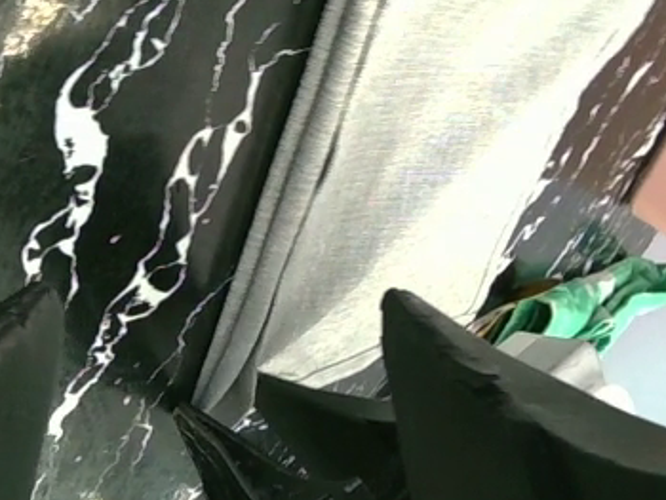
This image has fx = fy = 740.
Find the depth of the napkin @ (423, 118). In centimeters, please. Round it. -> 33cm.
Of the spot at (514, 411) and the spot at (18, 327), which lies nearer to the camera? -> The spot at (514, 411).
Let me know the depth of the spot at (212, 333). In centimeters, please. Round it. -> 31cm.
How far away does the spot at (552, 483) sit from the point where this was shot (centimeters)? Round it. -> 7cm.
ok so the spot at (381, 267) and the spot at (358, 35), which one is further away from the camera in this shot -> The spot at (381, 267).
